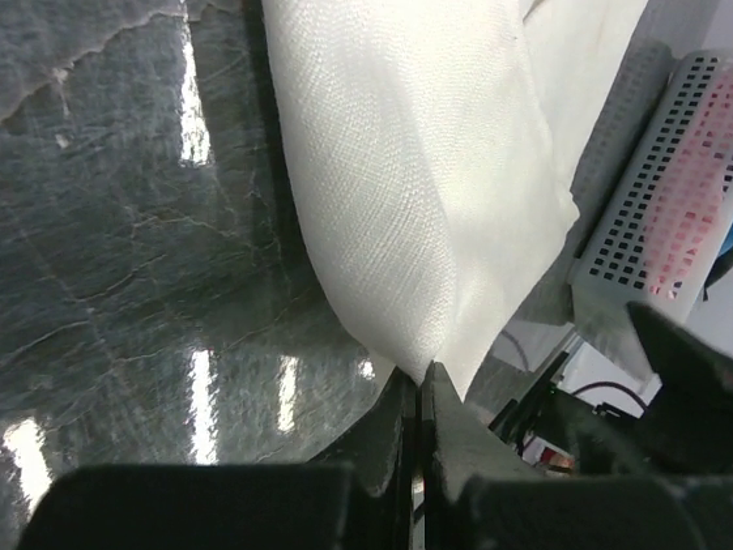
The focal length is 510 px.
Input: how far sideways is the cloth at (439, 110) from the tool tip
(Unit: cm)
Output: 0.6 cm right
Input: Quick check: fingertips to the cloth at (439, 110), along the approach axis, how far, in cm?
Output: About 6.7 cm
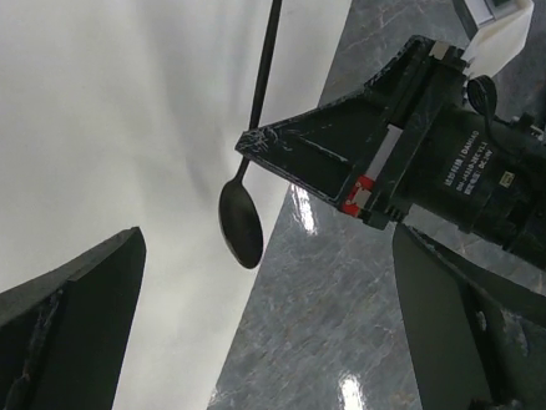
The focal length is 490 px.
Input: how far sideways is the cloth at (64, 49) from the tool tip
(Unit: cm)
Output: 12.2 cm left
Input: Quick check: fingertips to the cloth, along the approach axis, how far, in cm?
Output: About 16.3 cm
